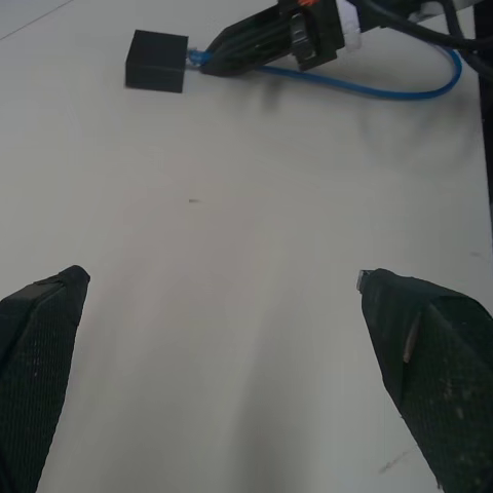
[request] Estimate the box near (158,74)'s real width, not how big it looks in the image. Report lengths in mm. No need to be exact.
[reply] 43
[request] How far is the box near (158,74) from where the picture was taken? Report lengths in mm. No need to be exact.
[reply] 289
